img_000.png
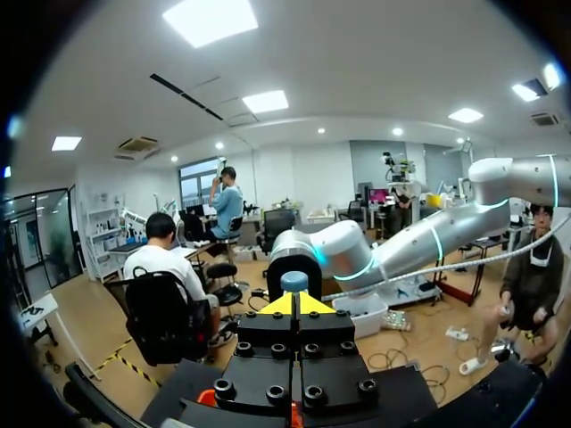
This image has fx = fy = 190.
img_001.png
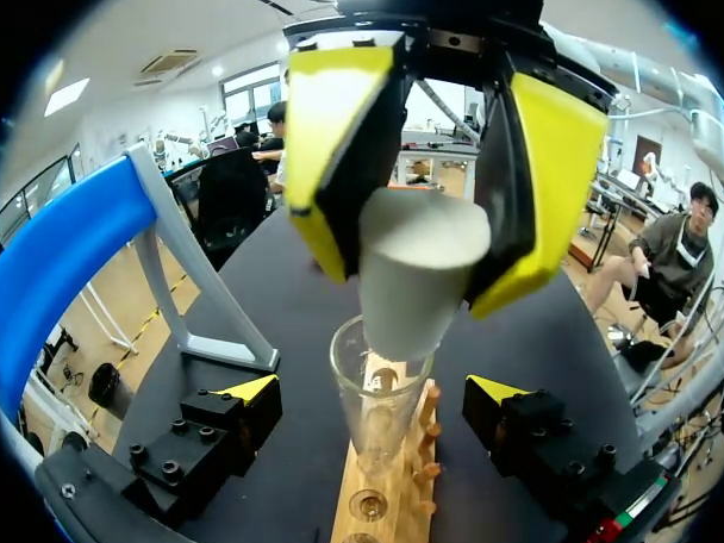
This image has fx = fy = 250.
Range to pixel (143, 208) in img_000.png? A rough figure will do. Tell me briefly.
Pixel (143, 208) in img_000.png sits about 3.8m away.
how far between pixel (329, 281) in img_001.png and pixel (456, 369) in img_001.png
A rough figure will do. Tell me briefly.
Around 0.2m.
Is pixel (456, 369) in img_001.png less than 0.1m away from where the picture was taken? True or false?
False
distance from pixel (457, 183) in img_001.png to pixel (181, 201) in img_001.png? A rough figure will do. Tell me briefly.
Just about 3.4m.
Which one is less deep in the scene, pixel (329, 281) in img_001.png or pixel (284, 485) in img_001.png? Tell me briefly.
Pixel (284, 485) in img_001.png sits closer.
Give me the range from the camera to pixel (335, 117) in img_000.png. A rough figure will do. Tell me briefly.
3.0m.
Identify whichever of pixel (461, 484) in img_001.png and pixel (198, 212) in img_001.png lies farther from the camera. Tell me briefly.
The more distant is pixel (198, 212) in img_001.png.
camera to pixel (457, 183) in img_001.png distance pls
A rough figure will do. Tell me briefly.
About 3.3m.
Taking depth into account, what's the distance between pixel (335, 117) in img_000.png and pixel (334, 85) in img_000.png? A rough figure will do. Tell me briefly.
That's roughly 1.0m.
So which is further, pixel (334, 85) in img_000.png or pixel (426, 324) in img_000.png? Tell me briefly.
Pixel (334, 85) in img_000.png, by depth.
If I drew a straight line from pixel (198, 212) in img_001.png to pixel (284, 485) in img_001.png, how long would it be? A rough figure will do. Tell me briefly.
Roughly 1.1m.
